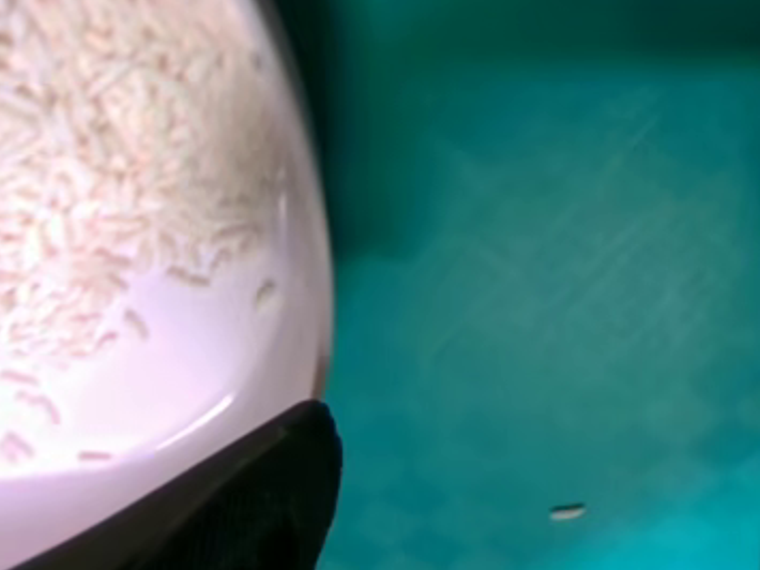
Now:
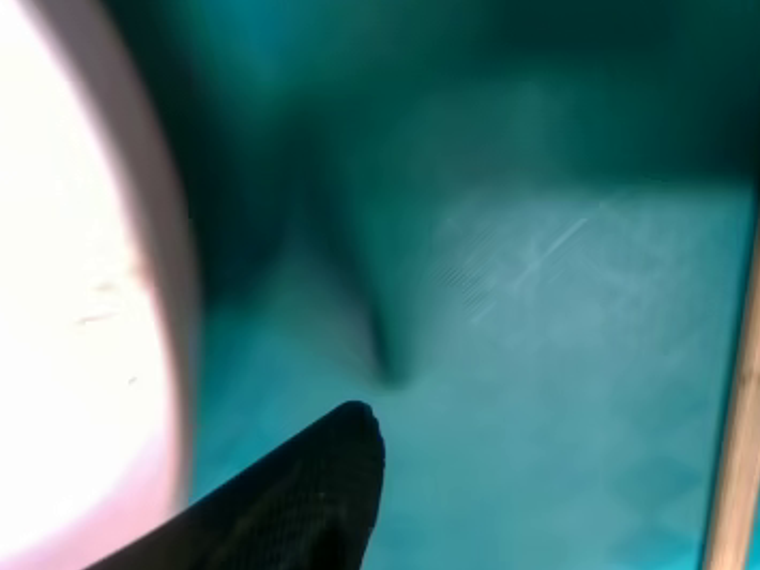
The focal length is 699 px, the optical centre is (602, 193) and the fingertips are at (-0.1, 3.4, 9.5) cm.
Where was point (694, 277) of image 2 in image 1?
out of view
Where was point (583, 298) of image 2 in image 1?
[658, 188]
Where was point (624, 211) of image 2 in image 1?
[692, 92]
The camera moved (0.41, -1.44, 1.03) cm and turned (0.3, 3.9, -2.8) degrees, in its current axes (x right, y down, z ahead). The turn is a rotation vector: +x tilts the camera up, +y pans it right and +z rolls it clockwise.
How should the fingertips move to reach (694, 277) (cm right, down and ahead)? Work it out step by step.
In image 1: out of view, so can't triangulate
Depth ≈ 9.6 cm
Right of the camera = (x − centre x) × depth ÷ focal length = (694 − 602) × 9.6 ÷ 699 = 1.3 cm
Down from the camera = (y − centre y) × depth ÷ focal length = (277 − 193) × 9.6 ÷ 699 = 1.2 cm
From the fingertips = (right, down, depth) − fingertips = (1.3, 1.2, 9.6) − (-0.1, 3.4, 9.5) = (1.4, -2.2, 0.1) cm
Would closing now pinch that exact spot? no
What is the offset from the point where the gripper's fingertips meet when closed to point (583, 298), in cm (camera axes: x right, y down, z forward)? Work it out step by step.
In image 1: (658, 188)
Lens distortion: small
Without the rotation = (658, 188) rotated by (-0.3, -3.9, 2.8) degrees = (610, 193)
Disparity in y = 193 − 298 = -105 px
Pixels from centre = 193 − 193 = 0 px
Depth = (focal length × move down − pixels from centre × move ahead) ÷ disparity = (699 × (-1.44) − 0 × 1.03) ÷ (-105) = (-1006.56 − 0) ÷ (-105) = -1006.56 ÷ (-105) = 9.6 cm
Right of the camera = (x − centre x) × depth ÷ focal length = (583 − 602) × 9.6 ÷ 699 = -0.3 cm
Down from the camera = (y − centre y) × depth ÷ focal length = (298 − 193) × 9.6 ÷ 699 = 1.4 cm
From the fingertips = (right, down, depth) − fingertips = (-0.3, 1.4, 9.6) − (-0.1, 3.4, 9.5) = (-0.2, -2.0, 0.1) cm
Would closing now pinch that exact spot? maybe
